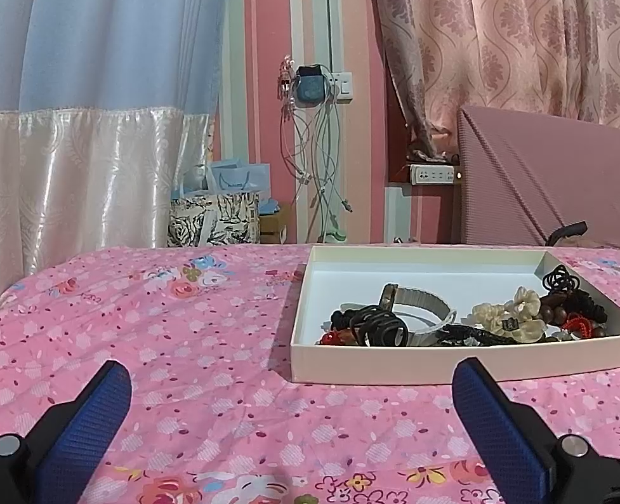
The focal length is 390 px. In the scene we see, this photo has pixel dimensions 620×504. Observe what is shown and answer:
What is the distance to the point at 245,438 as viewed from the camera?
0.224 m

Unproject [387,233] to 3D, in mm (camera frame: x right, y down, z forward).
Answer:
(258, -60, 1294)

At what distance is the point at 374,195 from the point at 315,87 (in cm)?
39.1

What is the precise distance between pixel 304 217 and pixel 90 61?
87.0 centimetres

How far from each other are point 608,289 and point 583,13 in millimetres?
1242

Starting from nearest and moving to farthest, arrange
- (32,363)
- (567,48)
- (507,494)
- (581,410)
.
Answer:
(507,494)
(581,410)
(32,363)
(567,48)

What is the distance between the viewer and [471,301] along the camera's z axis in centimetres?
41.1

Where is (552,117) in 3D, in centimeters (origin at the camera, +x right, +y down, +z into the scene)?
(84.1, -46.2, 111.2)

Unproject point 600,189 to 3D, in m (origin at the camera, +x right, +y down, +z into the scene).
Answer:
(1.045, -0.223, 1.113)

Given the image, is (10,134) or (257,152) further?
(257,152)

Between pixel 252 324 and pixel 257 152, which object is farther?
pixel 257 152

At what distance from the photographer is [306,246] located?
601 millimetres

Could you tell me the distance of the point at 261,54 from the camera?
3.741ft

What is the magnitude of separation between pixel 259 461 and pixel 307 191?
1.103 m

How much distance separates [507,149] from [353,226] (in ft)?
1.874

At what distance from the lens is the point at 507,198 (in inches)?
43.96

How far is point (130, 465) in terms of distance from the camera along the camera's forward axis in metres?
0.192

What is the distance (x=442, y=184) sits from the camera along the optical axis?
1230mm

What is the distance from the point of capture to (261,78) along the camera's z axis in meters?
1.164

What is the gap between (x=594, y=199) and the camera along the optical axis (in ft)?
3.659

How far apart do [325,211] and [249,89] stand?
0.465m

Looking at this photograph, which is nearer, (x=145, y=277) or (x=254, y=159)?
(x=145, y=277)

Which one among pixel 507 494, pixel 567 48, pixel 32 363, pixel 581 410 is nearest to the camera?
pixel 507 494
